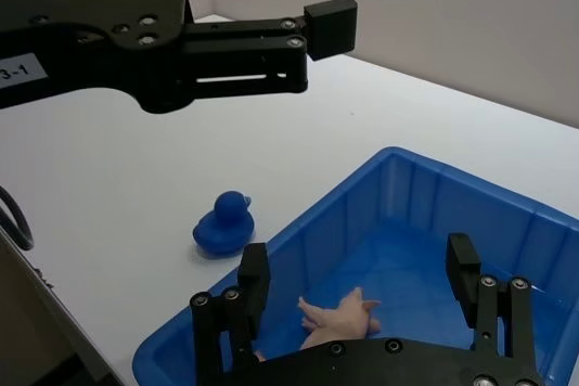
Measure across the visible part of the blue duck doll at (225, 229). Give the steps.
True size ≈ 5.5 cm
Edges: (207, 253), (250, 198)
Apparent size = √((250 - 207)² + (253 - 198)²) = 70 px
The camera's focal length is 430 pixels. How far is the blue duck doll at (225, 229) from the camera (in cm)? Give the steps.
Depth = focal length × true size / apparent size = 430 × 5.5 / 70 = 33.8 cm
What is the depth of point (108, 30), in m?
0.121
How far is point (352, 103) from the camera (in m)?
0.558
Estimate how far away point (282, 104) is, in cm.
55.7
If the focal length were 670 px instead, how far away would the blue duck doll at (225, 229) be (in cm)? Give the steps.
Depth = focal length × true size / apparent size = 670 × 5.5 / 70 = 52.6 cm
